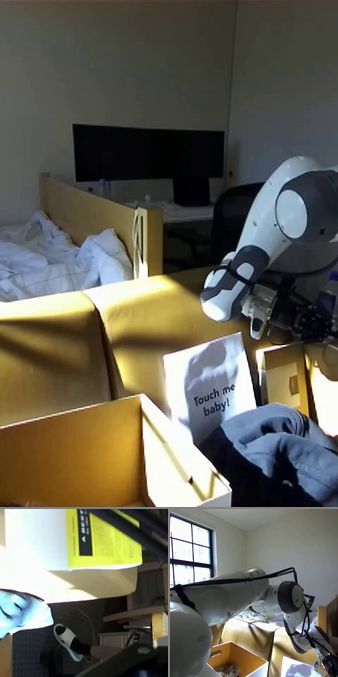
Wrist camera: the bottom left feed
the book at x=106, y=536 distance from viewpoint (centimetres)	22.8
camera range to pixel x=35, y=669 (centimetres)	141.6
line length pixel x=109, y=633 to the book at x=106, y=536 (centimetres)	203.2
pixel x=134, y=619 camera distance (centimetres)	243.2
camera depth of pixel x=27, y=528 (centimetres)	17.3
